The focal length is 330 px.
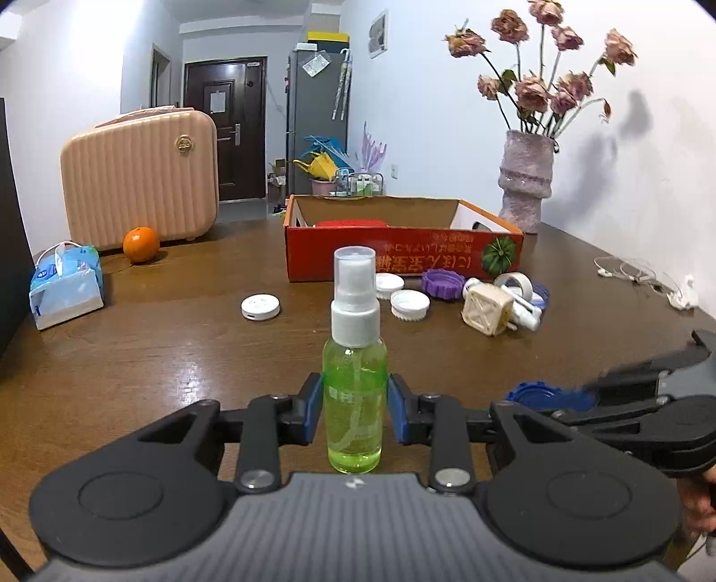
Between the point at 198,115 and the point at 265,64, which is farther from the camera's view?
the point at 265,64

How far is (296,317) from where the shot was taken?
33.6 cm

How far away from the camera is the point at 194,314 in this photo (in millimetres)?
329

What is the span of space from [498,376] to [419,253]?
0.643 ft

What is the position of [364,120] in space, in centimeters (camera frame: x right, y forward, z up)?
(6.1, 237.3, 141.5)

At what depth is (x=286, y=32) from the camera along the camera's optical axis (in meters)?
3.437

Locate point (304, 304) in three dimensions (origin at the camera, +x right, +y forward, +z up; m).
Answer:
(-0.057, 0.360, -0.006)

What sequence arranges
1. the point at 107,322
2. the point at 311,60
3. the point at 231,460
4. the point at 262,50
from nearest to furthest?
the point at 231,460, the point at 107,322, the point at 311,60, the point at 262,50

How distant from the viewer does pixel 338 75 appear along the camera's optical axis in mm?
2570

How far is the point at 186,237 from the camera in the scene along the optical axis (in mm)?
530

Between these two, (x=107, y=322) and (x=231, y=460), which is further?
(x=107, y=322)

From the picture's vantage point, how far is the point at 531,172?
24.81 inches

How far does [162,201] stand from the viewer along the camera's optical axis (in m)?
0.481

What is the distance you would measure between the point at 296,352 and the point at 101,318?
0.812 ft

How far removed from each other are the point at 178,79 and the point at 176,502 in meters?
4.921

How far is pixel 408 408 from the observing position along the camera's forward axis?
0.108m

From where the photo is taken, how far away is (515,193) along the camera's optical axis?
679 mm

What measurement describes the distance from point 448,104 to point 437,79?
183 millimetres

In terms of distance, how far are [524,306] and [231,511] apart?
1.118 ft

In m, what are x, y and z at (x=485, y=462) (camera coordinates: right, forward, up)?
(0.081, 0.181, -0.103)

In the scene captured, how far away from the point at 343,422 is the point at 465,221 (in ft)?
1.736

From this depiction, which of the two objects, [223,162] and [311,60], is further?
[223,162]

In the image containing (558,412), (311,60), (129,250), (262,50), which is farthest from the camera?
(262,50)
